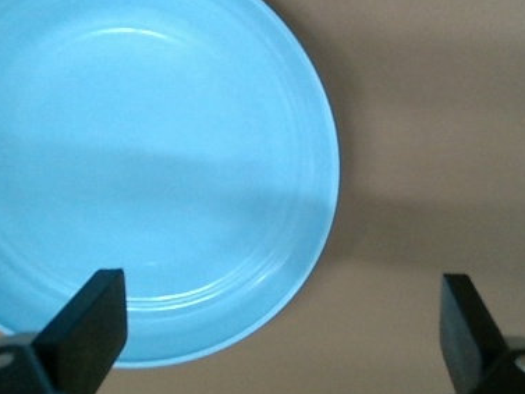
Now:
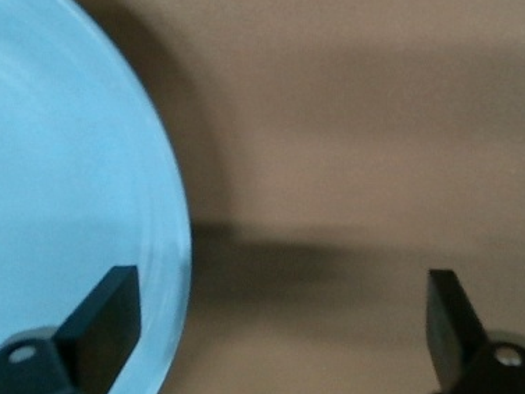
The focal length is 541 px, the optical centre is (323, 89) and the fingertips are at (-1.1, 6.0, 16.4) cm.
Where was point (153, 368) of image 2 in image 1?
[294, 280]
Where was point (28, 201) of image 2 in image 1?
[213, 148]
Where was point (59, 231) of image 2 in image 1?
[233, 173]
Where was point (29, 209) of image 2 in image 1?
[213, 154]
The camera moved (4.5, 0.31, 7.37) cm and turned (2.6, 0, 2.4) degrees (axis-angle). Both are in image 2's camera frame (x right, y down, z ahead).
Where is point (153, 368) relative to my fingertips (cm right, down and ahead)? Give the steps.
In image 1: (294, 280)
Lens distortion: small
Without the rotation = (294, 280) rotated by (-2.6, 0, -2.4) degrees = (302, 309)
Parallax in x = 302 − 153 = 149 px
Pixels from centre = 302 − 323 = -21 px
Depth = (focal length × move right − pixels from centre × move ahead) ÷ parallax = (541 × 4.5 − (-21) × 7.37) ÷ 149 = (2434.5 − (-154.77)) ÷ 149 = 2589.27 ÷ 149 = 17.4 cm
Right of the camera = (x − centre x) × depth ÷ focal length = (153 − 323) × 17.4 ÷ 541 = -5.5 cm
Down from the camera = (y − centre y) × depth ÷ focal length = (368 − 89) × 17.4 ÷ 541 = 9.0 cm
Offset = (right, down, depth) − fingertips = (-5.5, 9.0, 17.4) − (-1.1, 6.0, 16.4) = (-4.4, 3.0, 1.0) cm
Is that point where the fingertips would close? no
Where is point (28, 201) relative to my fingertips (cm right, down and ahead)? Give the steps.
In image 1: (213, 148)
Lens distortion: small
Without the rotation = (213, 148) rotated by (-2.6, 0, -2.4) degrees = (215, 178)
Parallax in x = 215 − 28 = 187 px
Pixels from centre = 215 − 323 = -108 px
Depth = (focal length × move right − pixels from centre × move ahead) ÷ parallax = (541 × 4.5 − (-108) × 7.37) ÷ 187 = (2434.5 − (-795.96)) ÷ 187 = 3230.46 ÷ 187 = 17.3 cm
Right of the camera = (x − centre x) × depth ÷ focal length = (28 − 323) × 17.3 ÷ 541 = -9.4 cm
Down from the camera = (y − centre y) × depth ÷ focal length = (201 − 89) × 17.3 ÷ 541 = 3.6 cm
Offset = (right, down, depth) − fingertips = (-9.4, 3.6, 17.3) − (-1.1, 6.0, 16.4) = (-8.3, -2.4, 0.9) cm
Is that point where the fingertips would close? no
